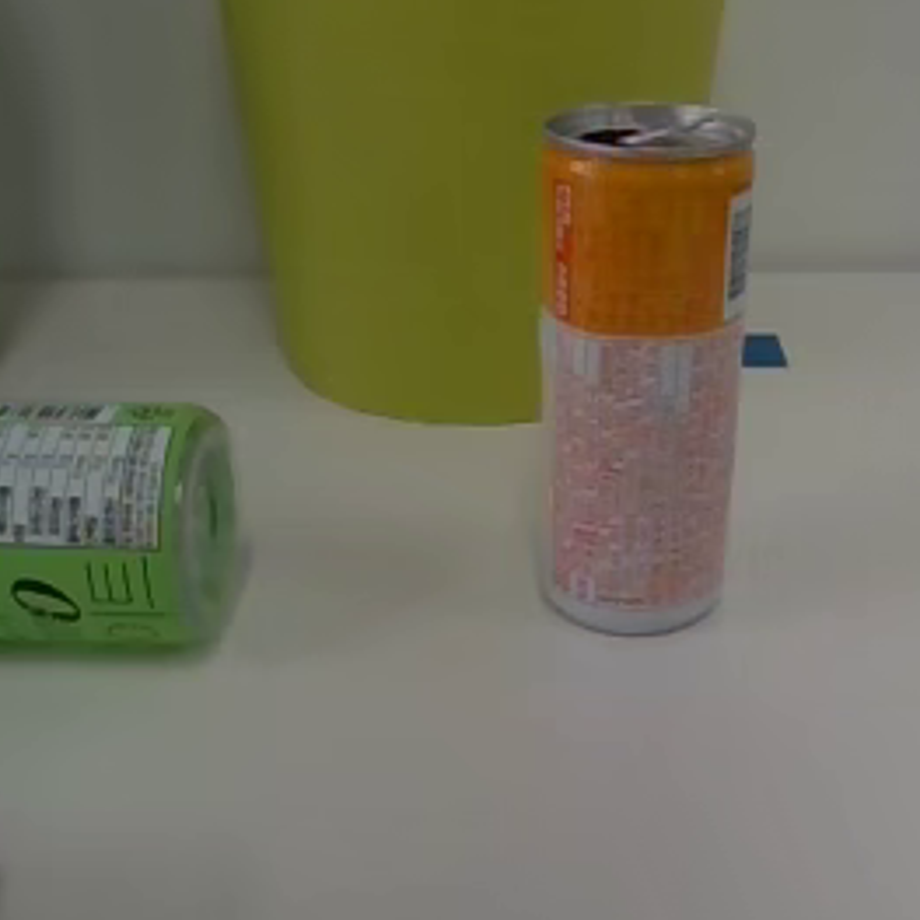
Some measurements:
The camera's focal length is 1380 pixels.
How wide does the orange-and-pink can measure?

about 5.0 cm

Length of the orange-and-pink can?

about 13.9 cm

